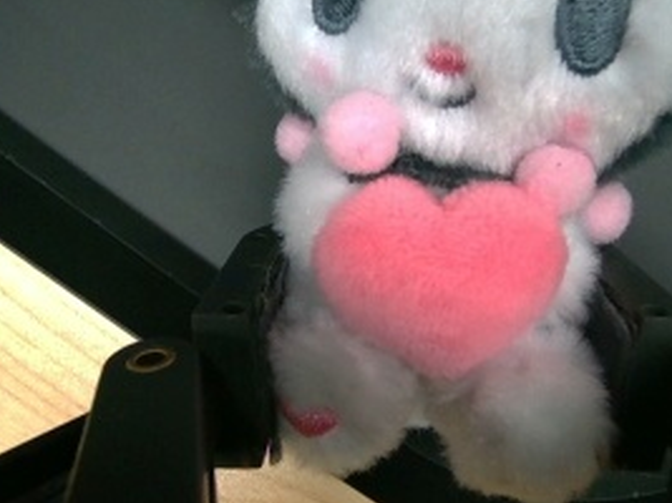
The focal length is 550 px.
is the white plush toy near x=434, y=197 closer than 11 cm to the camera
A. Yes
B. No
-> A
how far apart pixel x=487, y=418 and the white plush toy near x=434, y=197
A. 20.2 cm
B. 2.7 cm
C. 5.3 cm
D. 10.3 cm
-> B
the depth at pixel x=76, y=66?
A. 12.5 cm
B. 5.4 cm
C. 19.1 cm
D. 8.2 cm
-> A
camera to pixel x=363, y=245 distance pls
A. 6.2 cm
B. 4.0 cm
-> A
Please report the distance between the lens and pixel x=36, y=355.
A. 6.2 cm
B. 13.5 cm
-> B
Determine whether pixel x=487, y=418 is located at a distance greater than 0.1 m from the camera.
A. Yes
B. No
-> B
